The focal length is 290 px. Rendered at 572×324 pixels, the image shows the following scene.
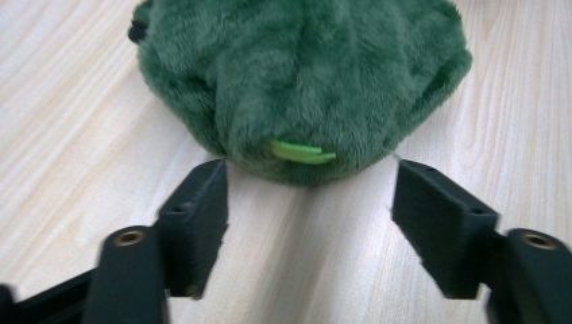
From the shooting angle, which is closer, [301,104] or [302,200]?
[301,104]

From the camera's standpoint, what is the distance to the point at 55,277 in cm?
14.0

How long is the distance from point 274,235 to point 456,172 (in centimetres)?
11.1

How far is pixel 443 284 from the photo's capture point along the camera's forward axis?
0.076 meters

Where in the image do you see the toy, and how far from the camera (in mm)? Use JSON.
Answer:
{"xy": [304, 74], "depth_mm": 97}

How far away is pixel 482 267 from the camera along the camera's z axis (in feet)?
0.234

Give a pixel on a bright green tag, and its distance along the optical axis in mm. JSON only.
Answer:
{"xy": [301, 150], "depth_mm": 99}

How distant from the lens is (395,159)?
0.561 feet

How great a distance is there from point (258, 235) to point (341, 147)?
0.071 m

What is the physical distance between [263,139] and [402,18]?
0.293ft

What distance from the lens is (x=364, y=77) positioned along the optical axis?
115 mm

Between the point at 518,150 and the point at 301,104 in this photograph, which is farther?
the point at 518,150

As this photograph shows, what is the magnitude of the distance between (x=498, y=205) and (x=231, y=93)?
0.517ft

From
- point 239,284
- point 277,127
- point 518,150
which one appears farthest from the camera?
point 518,150

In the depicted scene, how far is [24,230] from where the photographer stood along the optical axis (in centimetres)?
14.8

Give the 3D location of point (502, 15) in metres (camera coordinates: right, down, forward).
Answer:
(0.165, -0.112, 0.222)

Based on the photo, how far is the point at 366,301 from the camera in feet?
0.463

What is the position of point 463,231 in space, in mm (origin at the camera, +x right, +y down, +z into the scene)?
(42, 16, 69)

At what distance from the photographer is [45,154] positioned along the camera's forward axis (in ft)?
0.540
